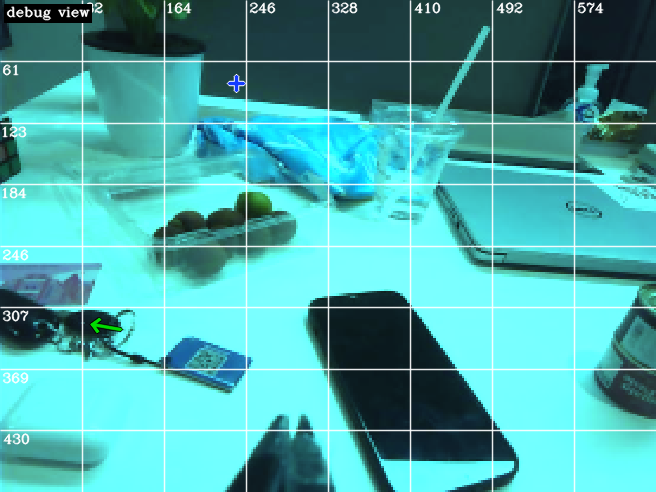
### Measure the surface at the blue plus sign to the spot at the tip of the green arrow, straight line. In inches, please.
21.8

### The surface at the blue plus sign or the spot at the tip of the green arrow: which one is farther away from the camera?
surface at the blue plus sign

